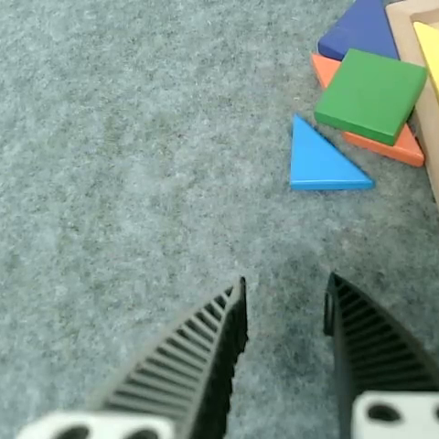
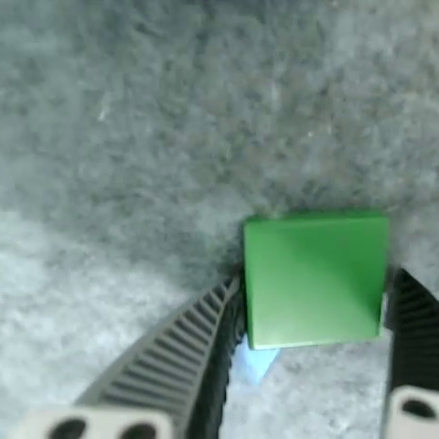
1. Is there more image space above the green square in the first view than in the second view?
No.
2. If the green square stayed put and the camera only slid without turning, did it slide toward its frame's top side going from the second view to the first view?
No.
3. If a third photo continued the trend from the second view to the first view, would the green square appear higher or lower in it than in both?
Higher.
